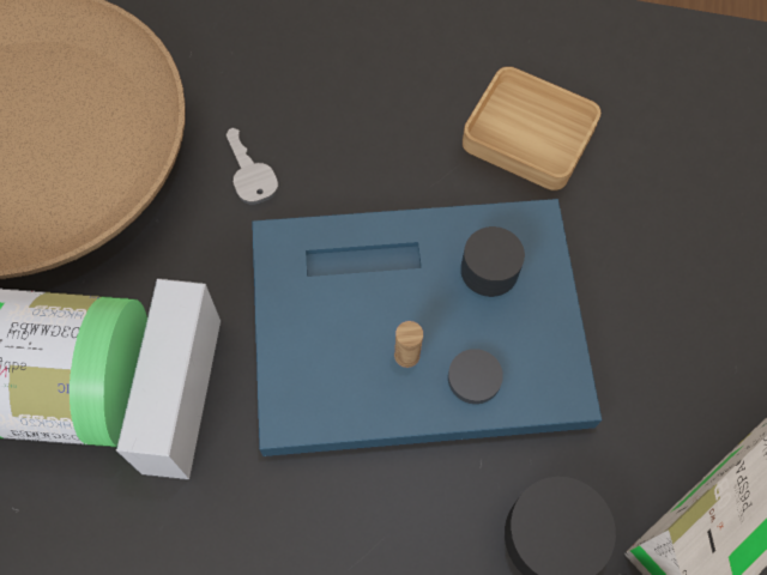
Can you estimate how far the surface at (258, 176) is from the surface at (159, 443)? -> 175 mm
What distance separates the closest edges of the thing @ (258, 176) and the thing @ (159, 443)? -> 73 mm
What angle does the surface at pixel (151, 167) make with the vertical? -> 62 degrees
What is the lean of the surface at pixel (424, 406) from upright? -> 90 degrees
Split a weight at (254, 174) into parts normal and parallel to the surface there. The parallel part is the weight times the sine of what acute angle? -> 0 degrees
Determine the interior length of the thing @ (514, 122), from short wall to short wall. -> 62 mm
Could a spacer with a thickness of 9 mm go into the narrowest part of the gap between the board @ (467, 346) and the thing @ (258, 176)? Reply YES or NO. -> YES
